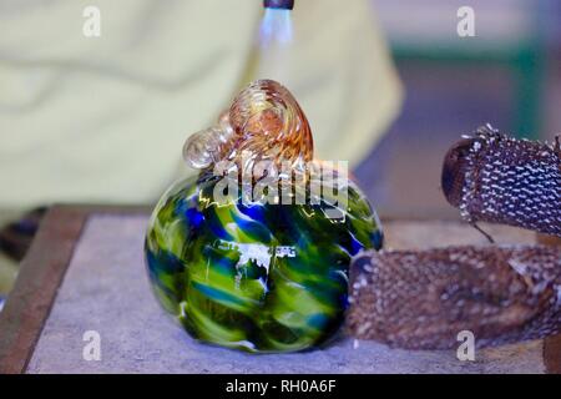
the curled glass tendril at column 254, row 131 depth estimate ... 87.5cm
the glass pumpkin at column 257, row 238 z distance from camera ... 85.0cm
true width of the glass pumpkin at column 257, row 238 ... 11.7cm
